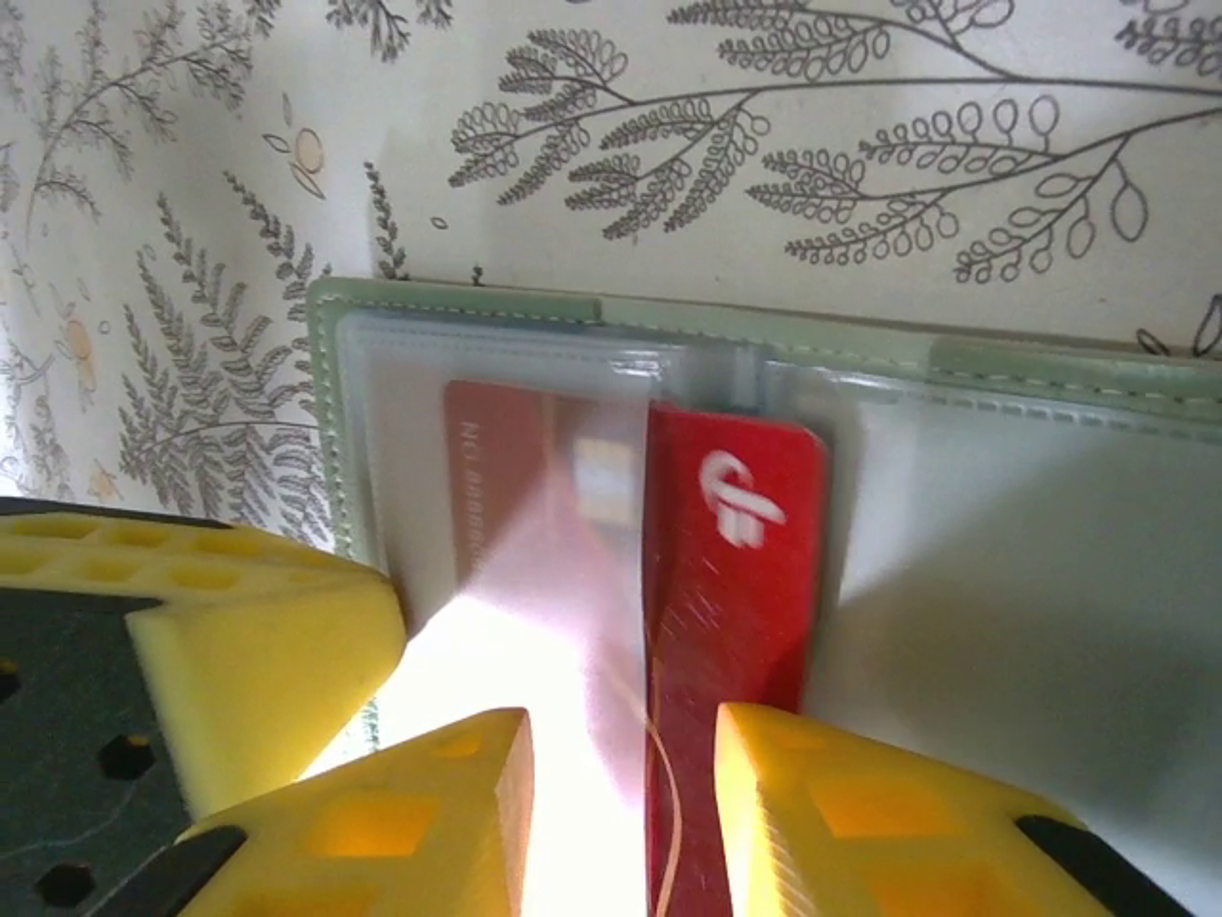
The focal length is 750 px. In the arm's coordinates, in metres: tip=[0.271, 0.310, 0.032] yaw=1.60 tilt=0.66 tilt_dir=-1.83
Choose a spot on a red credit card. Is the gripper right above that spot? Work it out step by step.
Red credit card: pixel (736, 554)
Spot straight below the gripper: (675, 699)
Gap right in the image ≈ 0.009 m
Gap up in the image ≈ 0.024 m
Image right, in the arm's axes = (cos(yaw), sin(yaw)) = (cos(1.60), sin(1.60)) = (-0.029, 1.000)
Image up, in the arm's axes = (-sin(yaw), cos(yaw)) = (-1.000, -0.029)
Move = gap right · image right + gap up · image up = 0.009 · (-0.029, 1.000) + 0.024 · (-1.000, -0.029) = (-0.024, 0.008) m
Target = tip + move = (0.271, 0.310) + (-0.024, 0.008) = (0.247, 0.318) m
Length of the move = √((-0.024)² + 0.008²) = 0.025 m
Lined up (within 0.02 m)? 0.025 ≥ 0.02, so no
